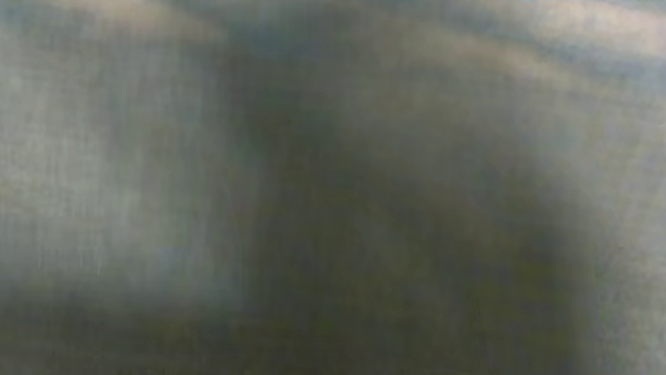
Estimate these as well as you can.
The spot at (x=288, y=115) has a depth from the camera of 14cm.
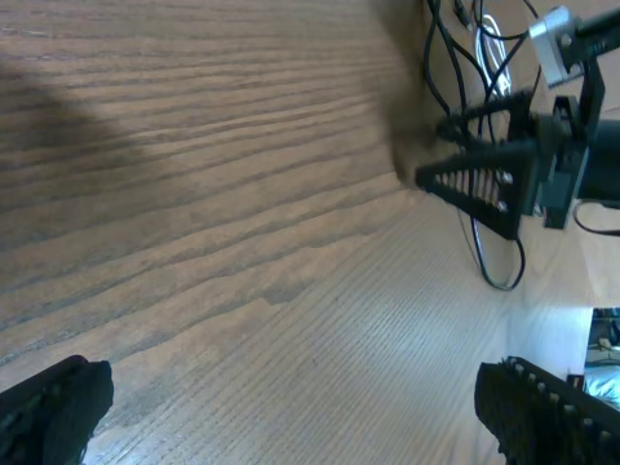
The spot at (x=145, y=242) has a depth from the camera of 16cm.
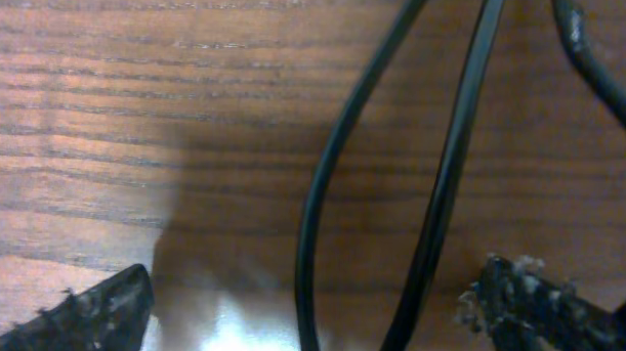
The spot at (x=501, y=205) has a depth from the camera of 10cm.
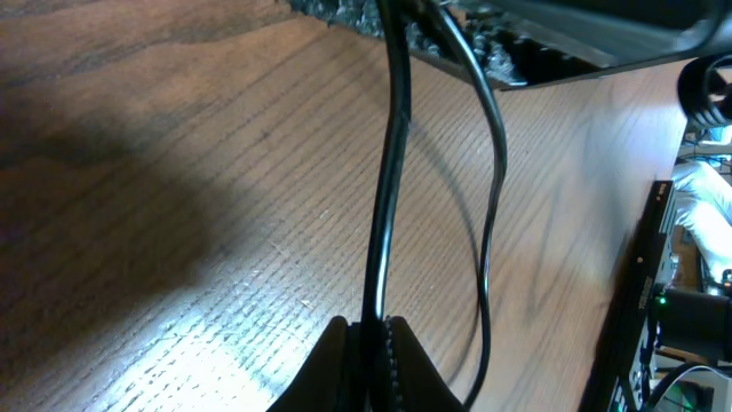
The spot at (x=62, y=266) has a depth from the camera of 9cm.
